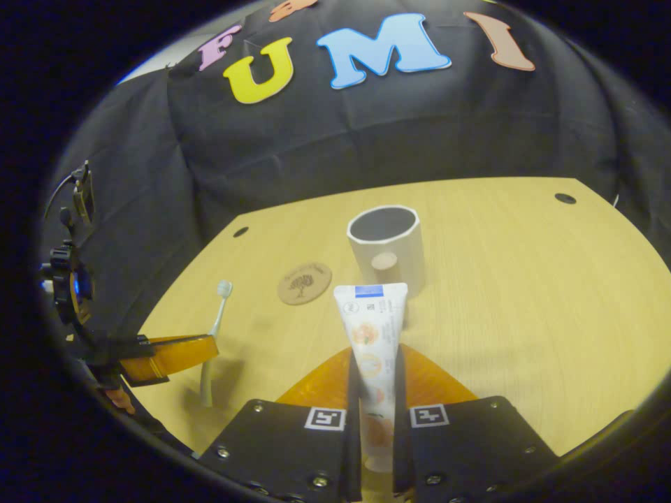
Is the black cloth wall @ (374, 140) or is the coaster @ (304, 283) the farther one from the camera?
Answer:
Looks like the black cloth wall.
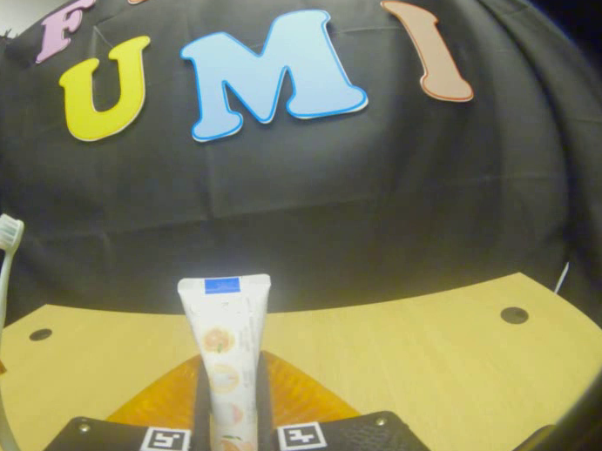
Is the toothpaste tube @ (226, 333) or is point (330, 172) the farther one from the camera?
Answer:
Looks like point (330, 172).
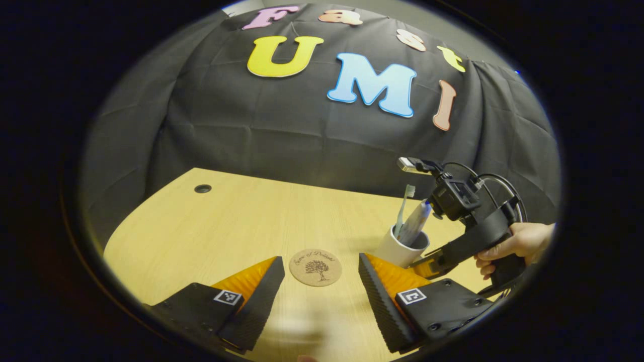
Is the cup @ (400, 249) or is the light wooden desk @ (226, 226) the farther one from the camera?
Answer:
Looks like the light wooden desk.
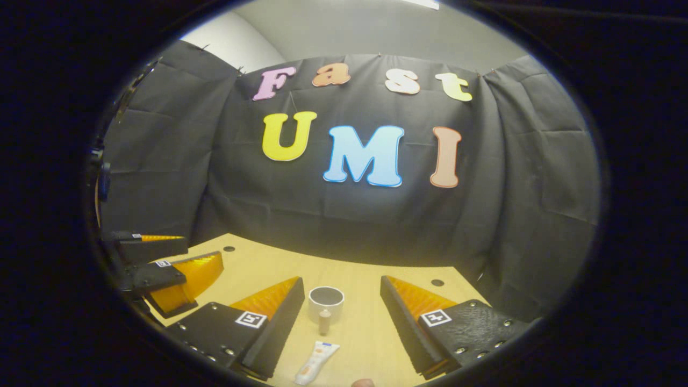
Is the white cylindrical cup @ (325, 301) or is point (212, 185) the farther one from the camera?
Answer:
Looks like point (212, 185).
